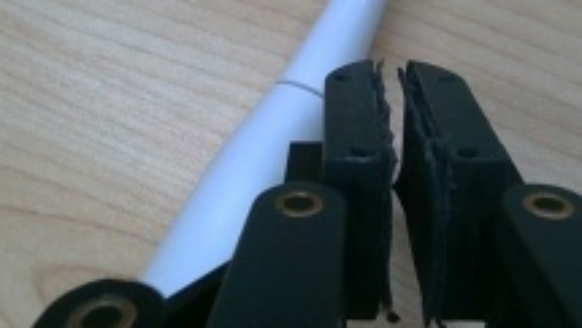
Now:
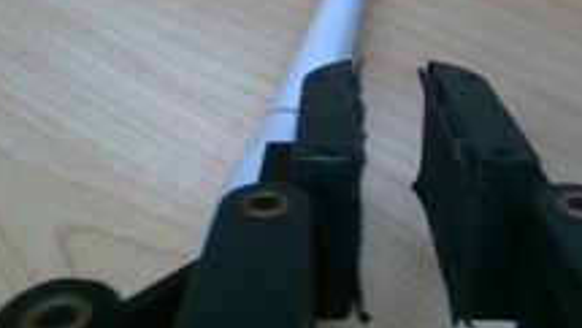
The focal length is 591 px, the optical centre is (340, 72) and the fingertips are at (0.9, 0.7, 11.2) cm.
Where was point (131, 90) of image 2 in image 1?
[20, 58]
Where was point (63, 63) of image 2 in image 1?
out of view
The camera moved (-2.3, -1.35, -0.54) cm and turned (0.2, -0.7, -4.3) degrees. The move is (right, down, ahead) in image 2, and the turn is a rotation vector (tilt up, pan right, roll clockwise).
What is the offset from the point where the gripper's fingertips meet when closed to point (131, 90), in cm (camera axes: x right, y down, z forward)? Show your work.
Same point in image 1: (20, 58)
Lens distortion: small
Without the rotation = (20, 58) rotated by (-0.2, 0.7, 4.3) degrees = (31, 37)
Parallax in x = 31 − 131 = -100 px
Pixels from centre = 31 − 340 = -309 px
Depth = (focal length × move right − pixels from centre × move ahead) ÷ parallax = (591 × (-2.3) − (-309) × (-0.54)) ÷ (-100) = (-1359.3 − 166.86) ÷ (-100) = -1526.16 ÷ (-100) = 15.3 cm
Right of the camera = (x − centre x) × depth ÷ focal length = (131 − 340) × 15.3 ÷ 591 = -5.4 cm
Down from the camera = (y − centre y) × depth ÷ focal length = (90 − 72) × 15.3 ÷ 591 = 0.5 cm
Offset = (right, down, depth) − fingertips = (-5.4, 0.5, 15.3) − (0.9, 0.7, 11.2) = (-6.3, -0.2, 4.1) cm
Would closing now pinch that exact spot? no
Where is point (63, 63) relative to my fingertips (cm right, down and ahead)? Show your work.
Same point in image 1: out of view, so can't triangulate
Depth by eye ≈ 15.5 cm
Right of the camera = (x − centre x) × depth ÷ focal length = (63 − 340) × 15.5 ÷ 591 = -7.3 cm
Down from the camera = (y − centre y) × depth ÷ focal length = (63 − 72) × 15.5 ÷ 591 = -0.2 cm
Offset = (right, down, depth) − fingertips = (-7.3, -0.2, 15.5) − (0.9, 0.7, 11.2) = (-8.2, -0.9, 4.3) cm
Would closing now pinch that exact spot? no
